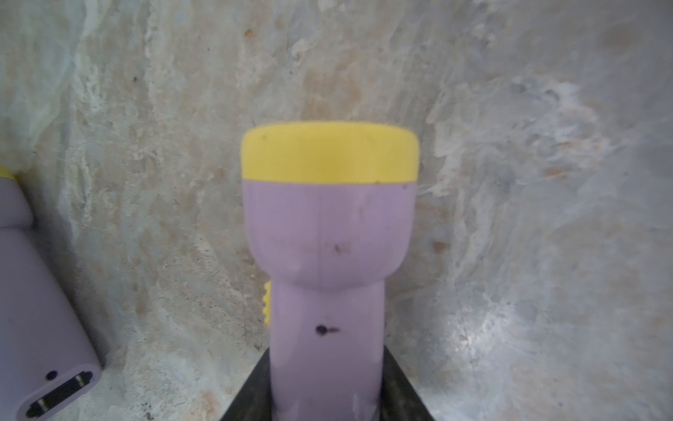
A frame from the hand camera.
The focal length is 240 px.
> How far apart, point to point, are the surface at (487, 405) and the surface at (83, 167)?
Just about 20.3 centimetres.
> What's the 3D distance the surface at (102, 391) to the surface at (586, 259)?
It's about 23.9 centimetres.
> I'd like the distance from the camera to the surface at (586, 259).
Depth: 7.5 centimetres.
